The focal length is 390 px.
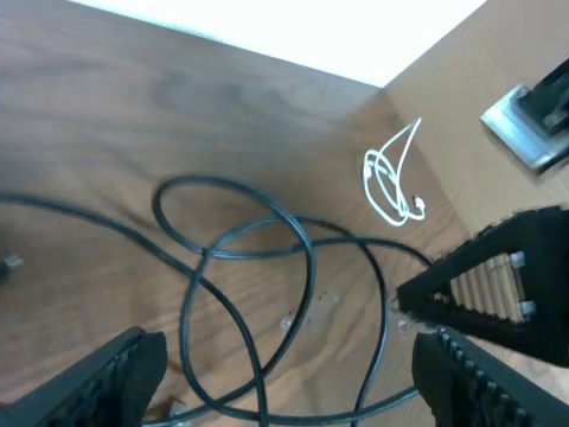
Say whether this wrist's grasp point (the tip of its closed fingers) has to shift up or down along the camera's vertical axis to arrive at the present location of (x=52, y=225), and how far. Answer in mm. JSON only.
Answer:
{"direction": "up", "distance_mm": 27}

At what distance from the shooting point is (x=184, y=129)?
32.4cm

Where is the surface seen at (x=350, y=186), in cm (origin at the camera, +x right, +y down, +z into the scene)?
(8.2, -3.3, 47.8)

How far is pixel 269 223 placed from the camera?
0.340 meters

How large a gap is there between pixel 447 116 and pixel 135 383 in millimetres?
729

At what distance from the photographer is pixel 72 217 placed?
225 millimetres

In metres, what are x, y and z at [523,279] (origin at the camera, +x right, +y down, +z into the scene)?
(0.103, 0.028, 0.164)

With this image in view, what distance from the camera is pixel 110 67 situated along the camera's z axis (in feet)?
0.989

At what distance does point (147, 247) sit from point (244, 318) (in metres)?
0.083

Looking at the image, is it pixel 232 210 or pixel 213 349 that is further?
pixel 232 210

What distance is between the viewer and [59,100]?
256 millimetres

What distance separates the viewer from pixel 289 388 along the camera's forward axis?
0.889 ft

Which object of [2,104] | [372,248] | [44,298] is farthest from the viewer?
[372,248]

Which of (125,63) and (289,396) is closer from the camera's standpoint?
(289,396)

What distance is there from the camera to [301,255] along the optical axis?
34.9 centimetres

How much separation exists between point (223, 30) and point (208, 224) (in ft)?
0.814

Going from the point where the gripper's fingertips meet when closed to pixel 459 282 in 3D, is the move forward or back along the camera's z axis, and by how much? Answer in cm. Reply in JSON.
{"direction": "forward", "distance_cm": 9.3}

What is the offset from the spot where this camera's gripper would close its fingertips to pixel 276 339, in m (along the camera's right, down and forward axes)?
(-0.007, 0.059, 0.188)

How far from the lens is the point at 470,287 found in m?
0.186

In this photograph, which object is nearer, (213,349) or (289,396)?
(213,349)

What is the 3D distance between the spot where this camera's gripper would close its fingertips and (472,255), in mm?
126

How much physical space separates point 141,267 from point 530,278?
8.21 inches

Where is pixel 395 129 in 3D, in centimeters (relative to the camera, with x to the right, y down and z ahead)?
(20.4, -15.4, 70.6)

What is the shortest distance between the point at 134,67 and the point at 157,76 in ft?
0.065

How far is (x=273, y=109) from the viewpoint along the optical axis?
439 mm

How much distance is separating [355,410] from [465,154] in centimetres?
54.6

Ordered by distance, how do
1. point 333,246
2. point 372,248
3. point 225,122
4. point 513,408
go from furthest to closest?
point 372,248, point 333,246, point 225,122, point 513,408
